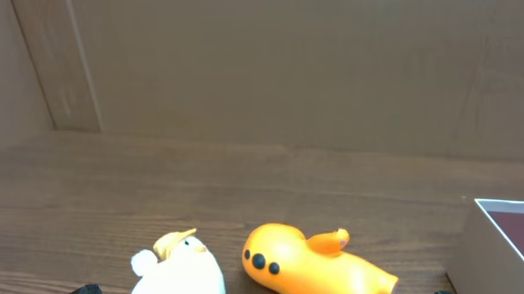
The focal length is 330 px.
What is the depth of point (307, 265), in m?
0.27
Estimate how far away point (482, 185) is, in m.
0.51
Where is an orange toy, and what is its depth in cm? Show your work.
Location: (332, 285)
Edges: (258, 282), (393, 293)
Size in the image = sqrt((393 - 258)**2 + (293 - 282)**2) = 135 px
Physical size ~ 11.2 cm
Distance = focal length * physical size / size in the image = 330 * 11.2 / 135 = 27.4 cm
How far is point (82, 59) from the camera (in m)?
0.60
